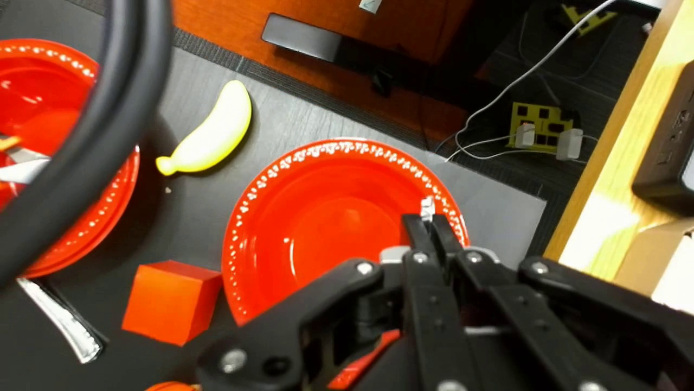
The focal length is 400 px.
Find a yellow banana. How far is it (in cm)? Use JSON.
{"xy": [217, 133], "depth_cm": 31.9}
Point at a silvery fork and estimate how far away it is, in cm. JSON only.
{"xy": [68, 327], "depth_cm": 32.7}
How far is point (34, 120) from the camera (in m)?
0.339
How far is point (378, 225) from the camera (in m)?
0.332
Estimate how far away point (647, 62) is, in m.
0.333
